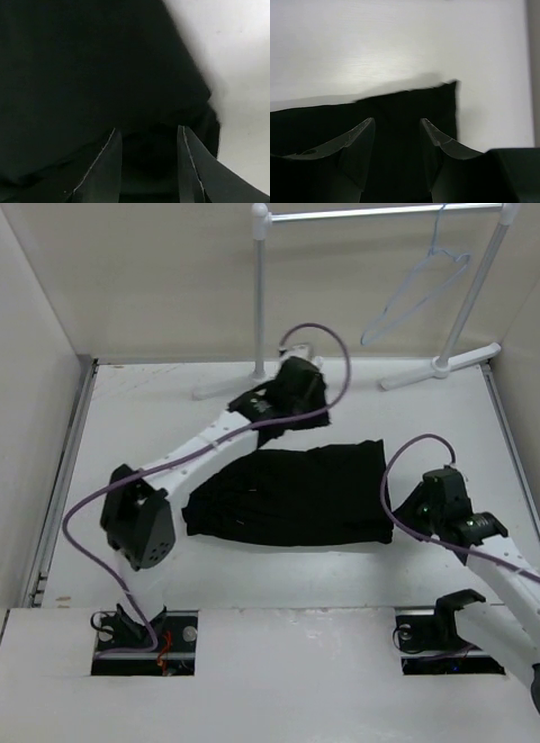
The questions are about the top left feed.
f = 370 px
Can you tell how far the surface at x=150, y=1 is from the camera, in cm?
19.3

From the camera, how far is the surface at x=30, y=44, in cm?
22.6

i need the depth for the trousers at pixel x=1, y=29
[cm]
23.2

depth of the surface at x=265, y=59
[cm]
17.6

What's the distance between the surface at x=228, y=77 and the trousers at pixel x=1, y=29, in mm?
142

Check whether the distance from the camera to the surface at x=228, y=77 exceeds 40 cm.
no

